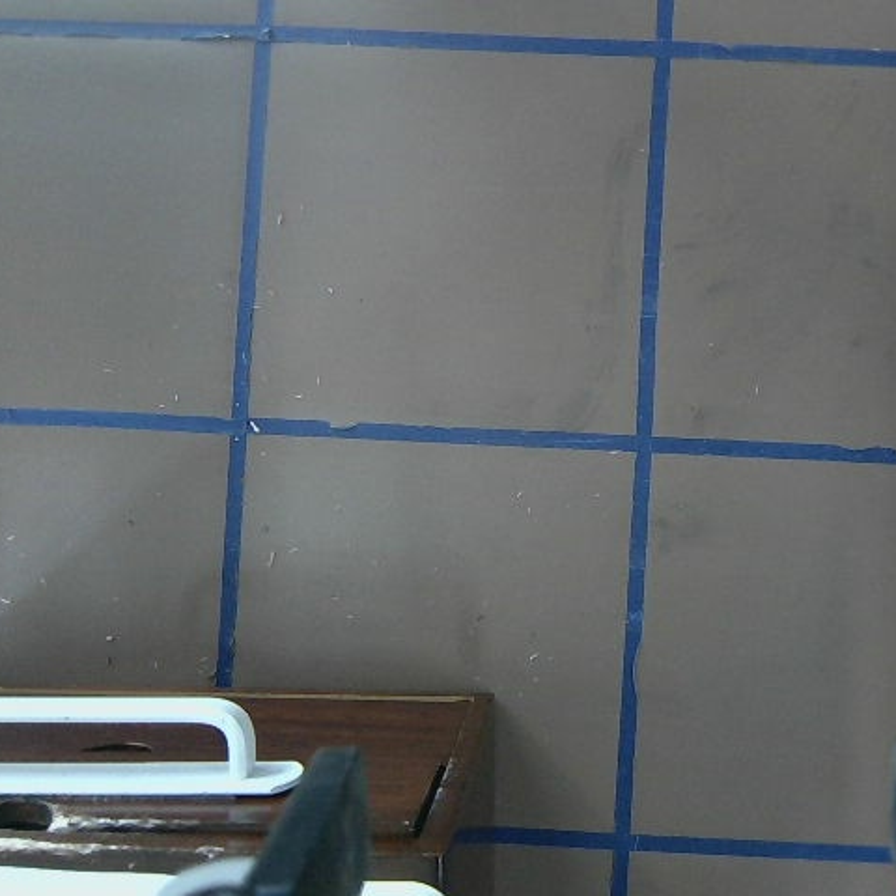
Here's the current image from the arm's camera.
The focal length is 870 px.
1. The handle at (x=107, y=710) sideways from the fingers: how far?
0.229 m to the left
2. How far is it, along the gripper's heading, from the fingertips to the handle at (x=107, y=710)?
0.241 m
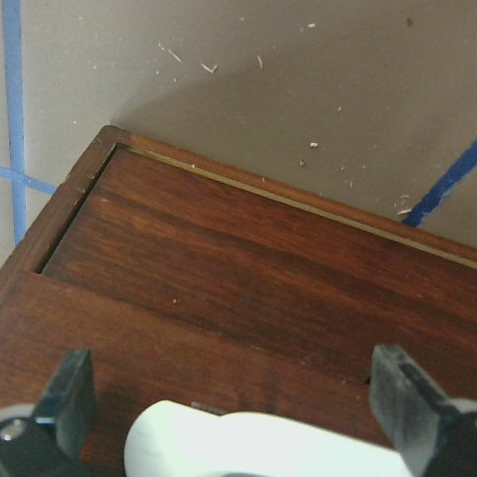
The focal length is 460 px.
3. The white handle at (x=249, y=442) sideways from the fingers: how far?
0.008 m to the right
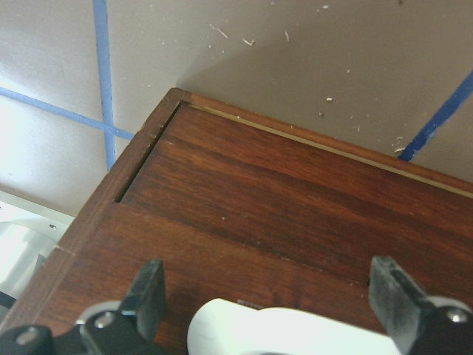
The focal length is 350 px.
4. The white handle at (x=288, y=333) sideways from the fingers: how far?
0.011 m to the right
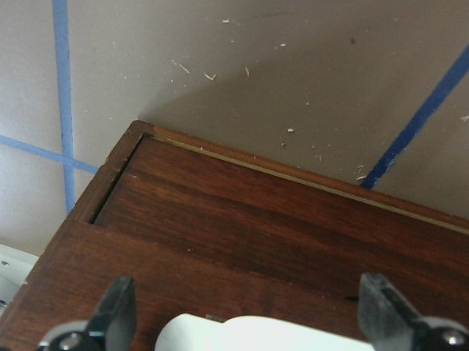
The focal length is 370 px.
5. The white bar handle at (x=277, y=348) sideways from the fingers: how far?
0.016 m to the right
